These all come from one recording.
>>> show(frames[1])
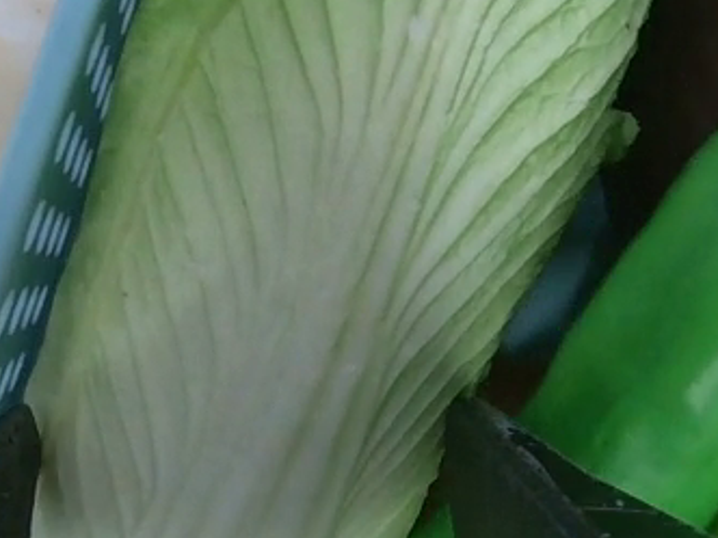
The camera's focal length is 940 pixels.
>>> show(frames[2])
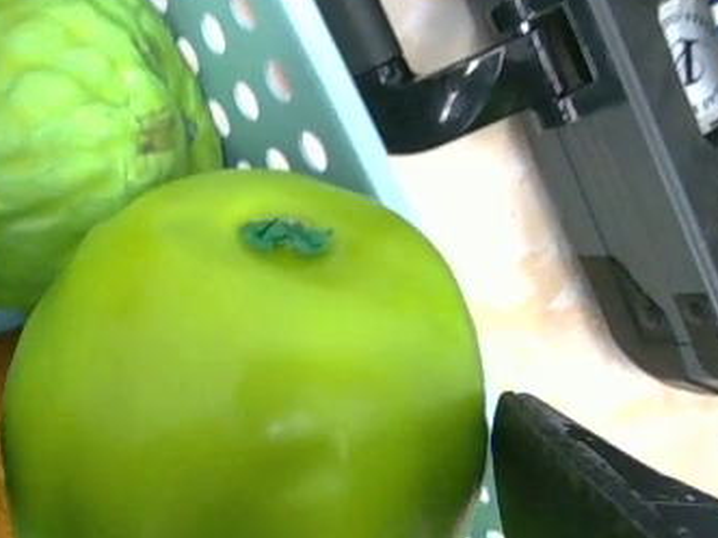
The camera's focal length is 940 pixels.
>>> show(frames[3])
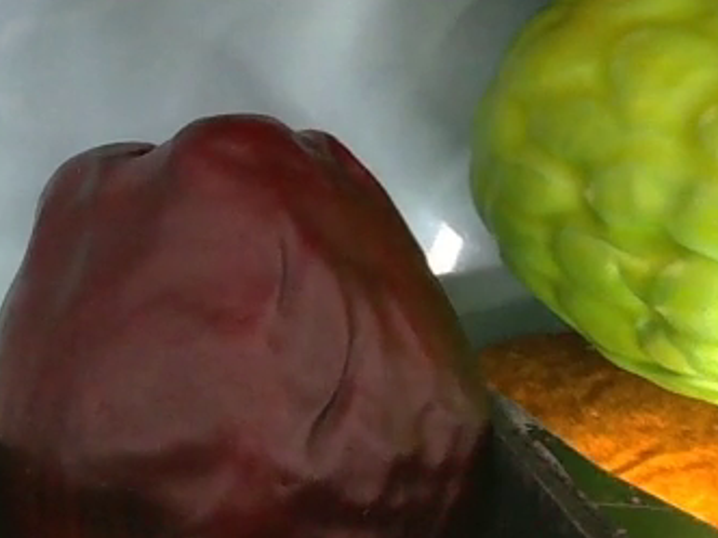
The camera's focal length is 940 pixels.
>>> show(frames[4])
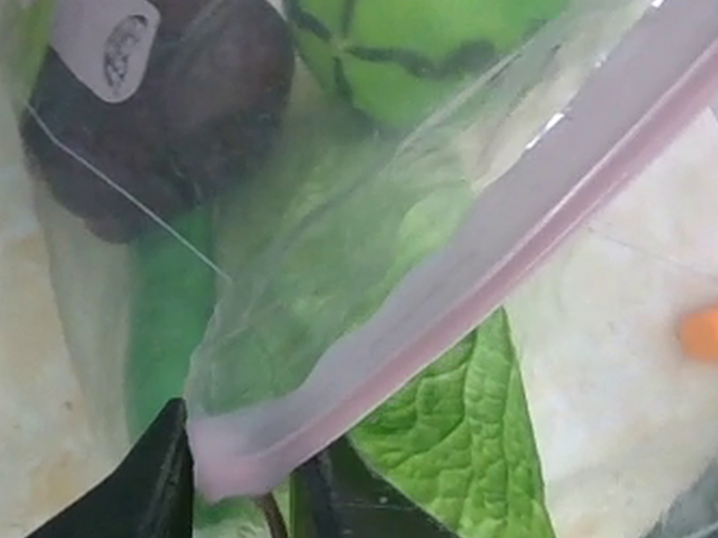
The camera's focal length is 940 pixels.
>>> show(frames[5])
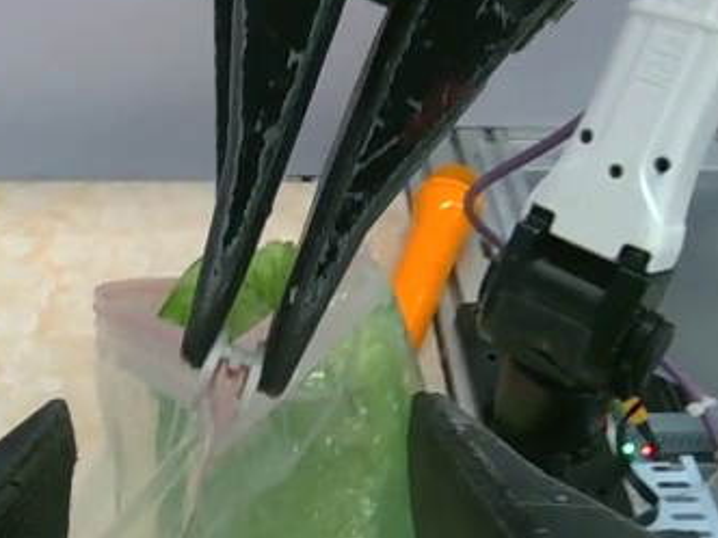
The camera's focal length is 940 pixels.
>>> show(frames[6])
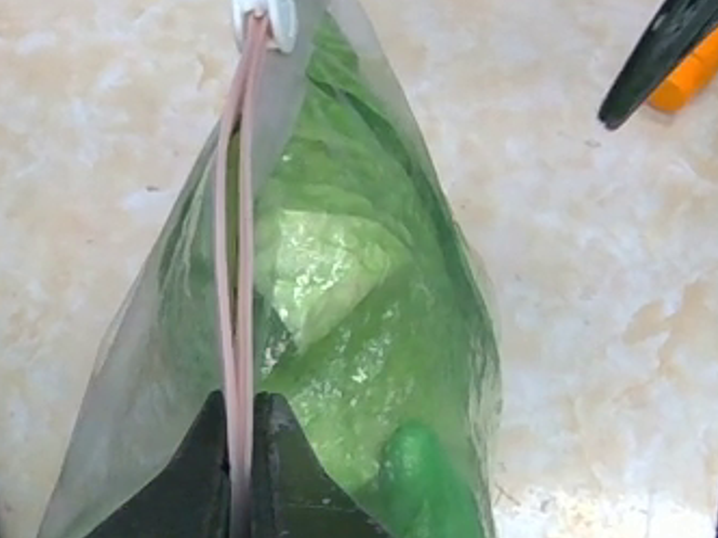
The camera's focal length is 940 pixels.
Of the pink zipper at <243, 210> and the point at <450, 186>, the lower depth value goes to the pink zipper at <243, 210>.
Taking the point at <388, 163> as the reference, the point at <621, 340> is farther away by 28 cm.
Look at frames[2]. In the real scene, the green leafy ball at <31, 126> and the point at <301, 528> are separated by 8 cm, point to point.
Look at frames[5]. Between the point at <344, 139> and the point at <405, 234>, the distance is 56 cm.
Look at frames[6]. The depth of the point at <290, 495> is 10 cm.
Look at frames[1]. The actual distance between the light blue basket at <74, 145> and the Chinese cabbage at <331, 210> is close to 4 cm.
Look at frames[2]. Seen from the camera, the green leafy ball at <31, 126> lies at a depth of 15 cm.
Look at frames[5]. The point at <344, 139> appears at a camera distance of 14 cm.
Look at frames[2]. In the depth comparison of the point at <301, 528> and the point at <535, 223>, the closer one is the point at <301, 528>.
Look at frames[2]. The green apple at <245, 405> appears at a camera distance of 12 cm.
